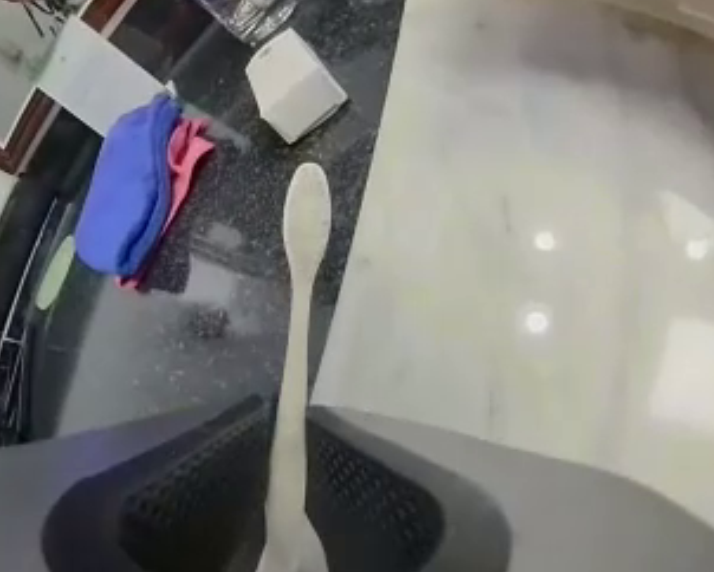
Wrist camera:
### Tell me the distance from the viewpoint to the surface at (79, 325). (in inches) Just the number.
11.4

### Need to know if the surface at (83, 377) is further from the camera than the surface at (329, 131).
yep

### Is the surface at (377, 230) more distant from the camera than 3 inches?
yep

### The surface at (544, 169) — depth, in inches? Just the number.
4.5

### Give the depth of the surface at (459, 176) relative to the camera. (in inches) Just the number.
5.2

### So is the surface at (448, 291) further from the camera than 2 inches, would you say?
yep

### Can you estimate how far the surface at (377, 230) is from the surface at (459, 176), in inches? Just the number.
1.5

